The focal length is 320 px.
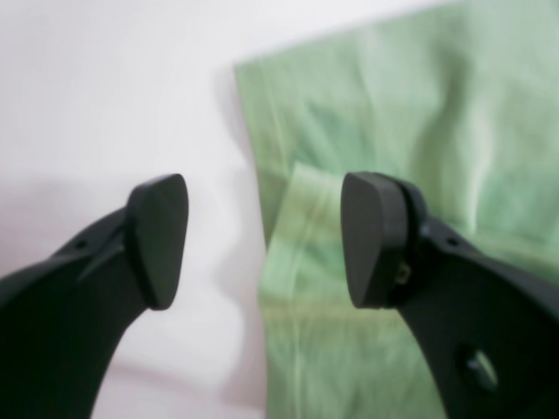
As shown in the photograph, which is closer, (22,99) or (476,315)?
(476,315)

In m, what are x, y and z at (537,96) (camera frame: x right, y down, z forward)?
(0.137, -0.060, 0.170)

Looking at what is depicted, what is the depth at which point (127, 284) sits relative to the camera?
8.2cm

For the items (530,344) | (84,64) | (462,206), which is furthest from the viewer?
(84,64)

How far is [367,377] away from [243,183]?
0.14m

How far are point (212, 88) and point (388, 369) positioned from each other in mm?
211

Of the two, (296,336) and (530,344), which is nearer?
(530,344)

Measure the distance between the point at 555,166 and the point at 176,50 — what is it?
9.59 inches

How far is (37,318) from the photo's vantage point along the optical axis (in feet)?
0.19

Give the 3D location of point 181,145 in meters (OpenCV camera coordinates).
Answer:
(-0.070, -0.046, 0.226)

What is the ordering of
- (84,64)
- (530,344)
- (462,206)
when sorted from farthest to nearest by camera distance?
1. (84,64)
2. (462,206)
3. (530,344)

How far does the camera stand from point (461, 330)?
0.232 ft

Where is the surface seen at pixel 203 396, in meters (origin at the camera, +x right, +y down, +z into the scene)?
(-0.052, 0.127, 0.212)

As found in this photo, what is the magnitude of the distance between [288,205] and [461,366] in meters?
0.14

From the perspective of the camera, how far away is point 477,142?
17.7 centimetres

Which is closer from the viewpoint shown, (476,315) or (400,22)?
(476,315)

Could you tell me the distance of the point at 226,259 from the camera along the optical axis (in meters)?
0.21

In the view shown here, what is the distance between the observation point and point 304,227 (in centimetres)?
19.4

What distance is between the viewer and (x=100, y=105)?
242mm

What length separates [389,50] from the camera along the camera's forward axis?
19.2cm

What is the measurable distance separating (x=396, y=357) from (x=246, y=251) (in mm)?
109

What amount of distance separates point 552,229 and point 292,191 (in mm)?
138

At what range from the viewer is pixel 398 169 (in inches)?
7.36
